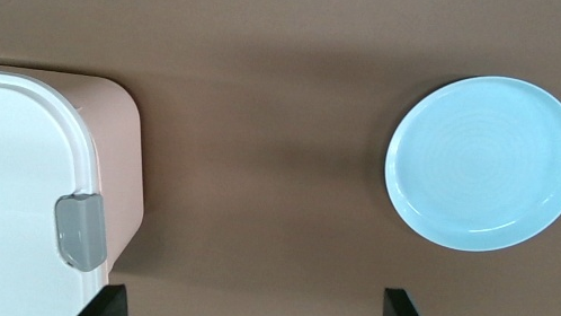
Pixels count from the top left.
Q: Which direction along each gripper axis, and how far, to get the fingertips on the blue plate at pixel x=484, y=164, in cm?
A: Shift 21.3 cm right, 0.3 cm up and 27.6 cm forward.
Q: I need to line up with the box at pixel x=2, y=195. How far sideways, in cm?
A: Should be 21.8 cm left.
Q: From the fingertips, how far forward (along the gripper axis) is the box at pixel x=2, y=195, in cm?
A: That'd be 18.8 cm.
